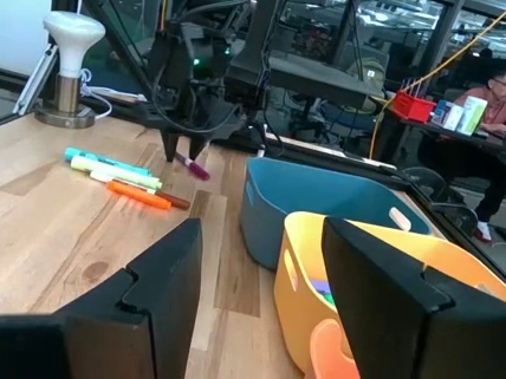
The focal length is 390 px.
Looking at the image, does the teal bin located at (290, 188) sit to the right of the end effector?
Yes.

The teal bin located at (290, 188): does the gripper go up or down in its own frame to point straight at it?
Shift down.

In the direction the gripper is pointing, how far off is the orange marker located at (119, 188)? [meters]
0.344 m more.

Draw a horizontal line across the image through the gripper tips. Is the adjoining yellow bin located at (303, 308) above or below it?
In the image, the adjoining yellow bin located at (303, 308) is below the gripper tips.

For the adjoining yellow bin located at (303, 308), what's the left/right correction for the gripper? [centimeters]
My estimate is 4.7 cm to the right.

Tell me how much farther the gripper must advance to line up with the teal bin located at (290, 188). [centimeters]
37.3 cm or so.

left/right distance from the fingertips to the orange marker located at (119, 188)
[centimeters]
Approximately 14.3 cm to the left.

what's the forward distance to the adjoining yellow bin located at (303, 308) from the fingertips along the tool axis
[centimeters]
Roughly 13.3 cm.

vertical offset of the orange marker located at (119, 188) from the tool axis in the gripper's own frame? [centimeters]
You'd move 13.7 cm down.

